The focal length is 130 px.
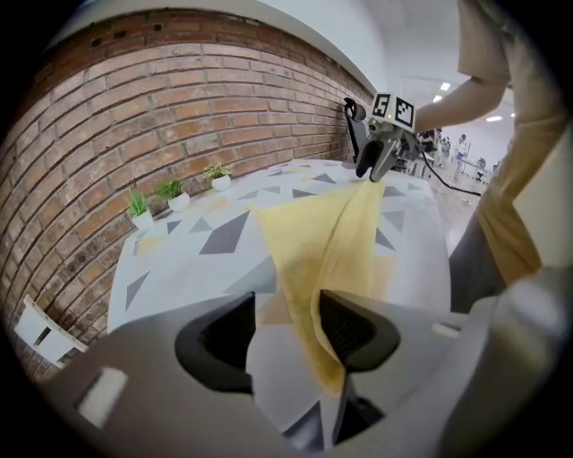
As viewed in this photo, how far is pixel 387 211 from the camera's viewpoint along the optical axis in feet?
0.693

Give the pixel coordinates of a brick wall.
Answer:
(178, 97)

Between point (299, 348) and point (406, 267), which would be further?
point (406, 267)

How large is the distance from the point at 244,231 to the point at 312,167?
0.407 metres

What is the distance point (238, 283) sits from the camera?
0.450 feet

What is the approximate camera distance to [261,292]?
127mm

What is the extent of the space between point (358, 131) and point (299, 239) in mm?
1054

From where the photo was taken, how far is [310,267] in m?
0.145

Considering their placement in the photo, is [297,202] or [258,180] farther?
[258,180]

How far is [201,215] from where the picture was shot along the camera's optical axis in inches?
11.19

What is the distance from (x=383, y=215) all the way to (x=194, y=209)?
0.430 meters

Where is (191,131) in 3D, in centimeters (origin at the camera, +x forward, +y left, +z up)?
(30.9, 29.8, 29.6)

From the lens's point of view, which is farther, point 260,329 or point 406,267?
point 406,267

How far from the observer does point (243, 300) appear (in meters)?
0.094

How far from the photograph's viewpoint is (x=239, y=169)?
0.481 metres

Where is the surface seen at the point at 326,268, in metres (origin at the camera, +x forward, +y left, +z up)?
(0.142, -0.043, -0.046)

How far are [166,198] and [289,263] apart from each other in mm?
375

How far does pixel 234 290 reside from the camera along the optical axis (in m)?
0.130
